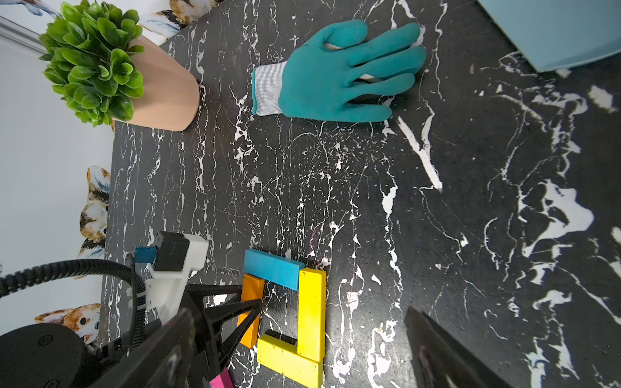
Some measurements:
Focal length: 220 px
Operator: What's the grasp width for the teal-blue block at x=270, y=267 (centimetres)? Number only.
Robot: 3.3
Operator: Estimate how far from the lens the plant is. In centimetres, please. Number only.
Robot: 26.3
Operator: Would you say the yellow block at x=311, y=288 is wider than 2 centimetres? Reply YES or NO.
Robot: YES
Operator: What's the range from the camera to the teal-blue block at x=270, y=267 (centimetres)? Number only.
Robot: 28.8
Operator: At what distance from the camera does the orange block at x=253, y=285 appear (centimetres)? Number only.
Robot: 29.8
